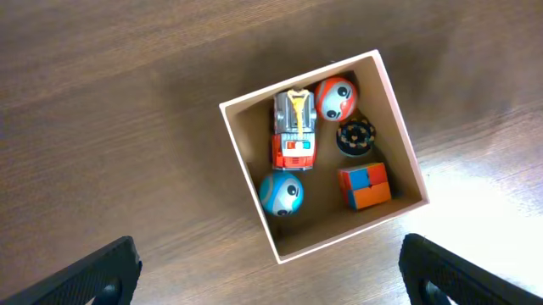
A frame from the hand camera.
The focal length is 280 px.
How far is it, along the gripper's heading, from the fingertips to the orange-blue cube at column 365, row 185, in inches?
9.2 in
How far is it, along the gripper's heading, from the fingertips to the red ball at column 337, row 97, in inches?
10.8 in
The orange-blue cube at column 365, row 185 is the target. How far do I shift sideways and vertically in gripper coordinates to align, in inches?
4.8 in right, then 4.9 in down
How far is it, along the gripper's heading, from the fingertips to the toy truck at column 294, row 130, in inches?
9.5 in
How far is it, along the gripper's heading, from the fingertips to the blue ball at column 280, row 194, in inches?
8.4 in
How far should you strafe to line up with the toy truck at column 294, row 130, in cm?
2.8 cm right
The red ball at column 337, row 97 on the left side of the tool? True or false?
false
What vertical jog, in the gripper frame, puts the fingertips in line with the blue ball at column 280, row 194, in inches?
4.9 in down
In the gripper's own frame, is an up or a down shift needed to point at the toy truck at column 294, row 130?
down
